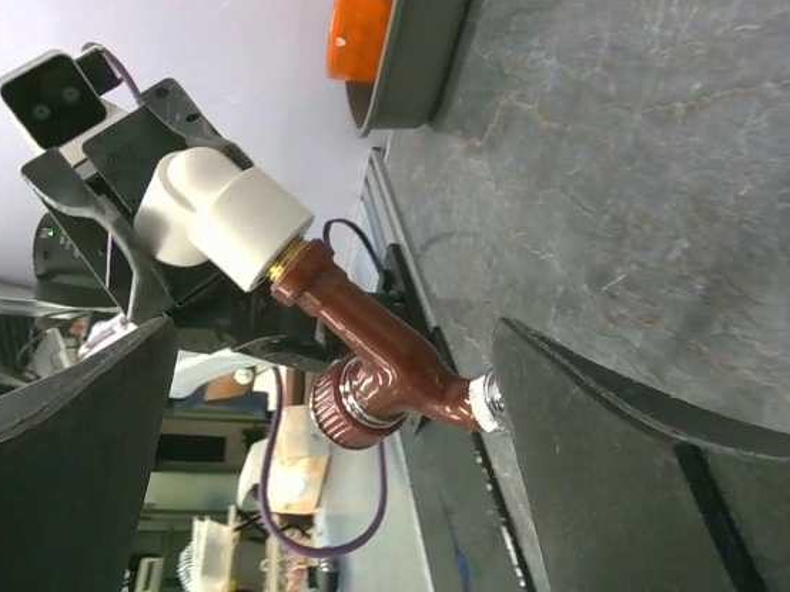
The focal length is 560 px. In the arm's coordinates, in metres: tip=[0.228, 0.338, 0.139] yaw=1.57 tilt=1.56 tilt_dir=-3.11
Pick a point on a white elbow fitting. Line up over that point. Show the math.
White elbow fitting: at (210, 210)
Going straight down, the gripper lands at: (740, 371)
Offset right in the picture ~ -0.025 m
Offset up in the picture ~ 0.058 m
Picture right, in the arm's axes = (cos(yaw), sin(yaw)) = (cos(1.57), sin(1.57)) = (0.001, 1.000)
Picture up, in the arm's axes = (-sin(yaw), cos(yaw)) = (-1.000, 0.001)
Move = offset right * picture right + offset up * picture up = -0.025 * (0.001, 1.000) + 0.058 * (-1.000, 0.001) = (-0.058, -0.025) m
New position = tip + move = (0.228, 0.338) + (-0.058, -0.025) = (0.170, 0.313) m
Distance to move = sqrt((-0.058)**2 + (-0.025)**2) = 0.063 m
Lined up already (within 0.02 m)? 0.063 >= 0.02, so no
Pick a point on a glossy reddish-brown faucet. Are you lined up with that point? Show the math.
Glossy reddish-brown faucet: at (362, 398)
Going straight down, the gripper lands at: (740, 371)
Offset right in the picture ~ -0.064 m
Offset up in the picture ~ 0.010 m, ignoring height (the point only appears below the landing spot because of the viewpoint)
Picture right, in the arm's axes = (cos(yaw), sin(yaw)) = (cos(1.57), sin(1.57)) = (0.001, 1.000)
Picture up, in the arm's axes = (-sin(yaw), cos(yaw)) = (-1.000, 0.001)
Move = offset right * picture right + offset up * picture up = -0.064 * (0.001, 1.000) + 0.010 * (-1.000, 0.001) = (-0.010, -0.064) m
New position = tip + move = (0.228, 0.338) + (-0.010, -0.064) = (0.218, 0.274) m
Distance to move = sqrt((-0.010)**2 + (-0.064)**2) = 0.065 m
Lined up (within 0.02 m)? 0.065 >= 0.02, so no
